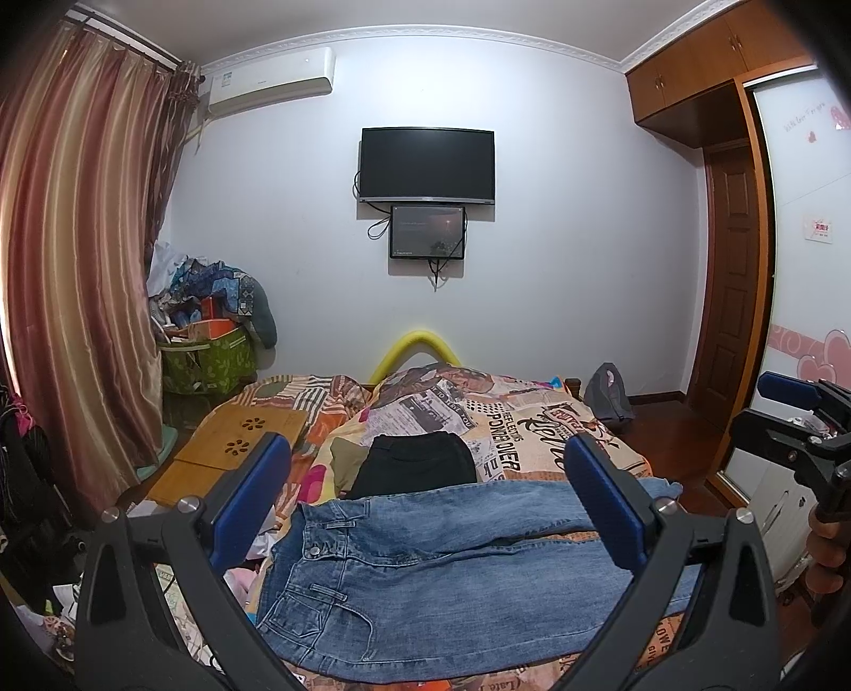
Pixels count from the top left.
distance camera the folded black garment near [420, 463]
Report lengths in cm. 65.8 cm
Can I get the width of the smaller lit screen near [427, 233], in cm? 38.9 cm
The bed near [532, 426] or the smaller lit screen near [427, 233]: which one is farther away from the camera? The smaller lit screen
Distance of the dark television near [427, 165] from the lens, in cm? 158.2 cm
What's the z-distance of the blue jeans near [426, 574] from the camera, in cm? 37.1 cm
